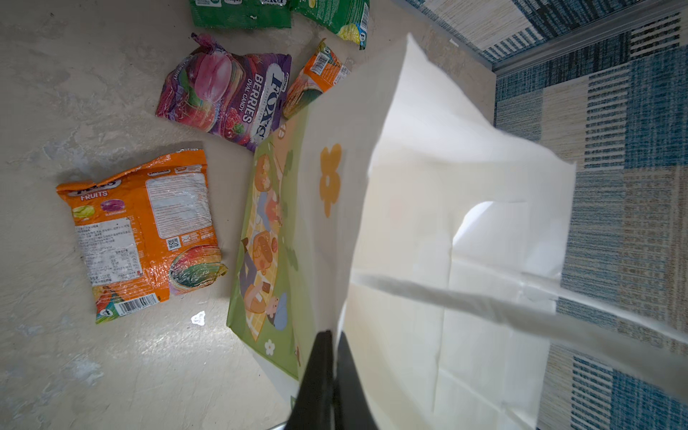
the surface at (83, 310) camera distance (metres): 0.25
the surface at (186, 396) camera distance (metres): 0.31
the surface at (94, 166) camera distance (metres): 0.26
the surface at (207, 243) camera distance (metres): 0.29
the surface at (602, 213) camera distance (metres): 0.54
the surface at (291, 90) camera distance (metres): 0.35
